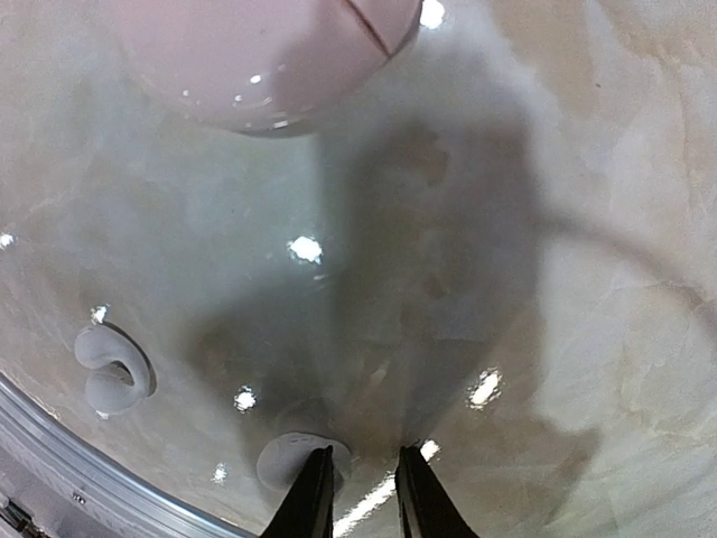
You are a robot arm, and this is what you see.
Could you check which is nearer to the camera, the point at (x=588, y=271) or the point at (x=90, y=325)?
=> the point at (x=588, y=271)
Which is closest to the camera between the point at (x=585, y=346) and the point at (x=370, y=484)?
=> the point at (x=585, y=346)
What distance separates the point at (x=165, y=235) from the camera, in metres?
=> 0.078 m
How much distance lies between the point at (x=370, y=484) and the point at (x=90, y=325), point to point, in metres?
=> 0.099 m
